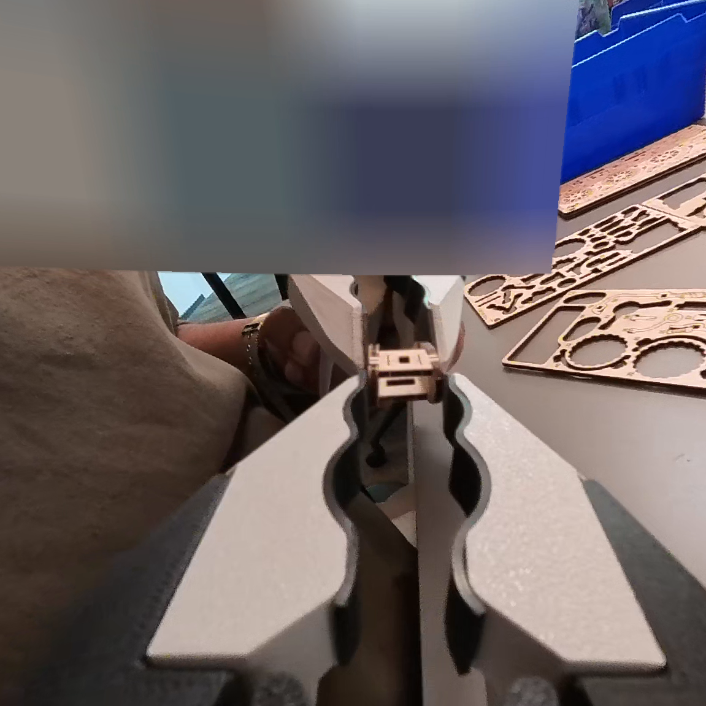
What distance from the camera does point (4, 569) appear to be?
15.3cm

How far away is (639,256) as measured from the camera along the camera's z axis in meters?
0.351

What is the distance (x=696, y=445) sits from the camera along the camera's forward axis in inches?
7.68

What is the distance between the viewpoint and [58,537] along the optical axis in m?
0.169

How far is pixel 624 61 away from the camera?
0.502 meters

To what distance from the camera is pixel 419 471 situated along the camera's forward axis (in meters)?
0.269

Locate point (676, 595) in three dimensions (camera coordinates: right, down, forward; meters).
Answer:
(0.047, 0.035, 0.062)

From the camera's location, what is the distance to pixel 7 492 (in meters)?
0.165

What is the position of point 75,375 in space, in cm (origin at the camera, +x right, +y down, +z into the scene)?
(-10.7, 1.1, 21.1)

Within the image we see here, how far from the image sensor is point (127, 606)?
0.069m

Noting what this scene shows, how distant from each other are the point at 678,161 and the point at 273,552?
21.27 inches

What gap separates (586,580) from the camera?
0.215 feet

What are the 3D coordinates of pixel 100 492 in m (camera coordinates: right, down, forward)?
(-0.090, 0.053, 0.188)
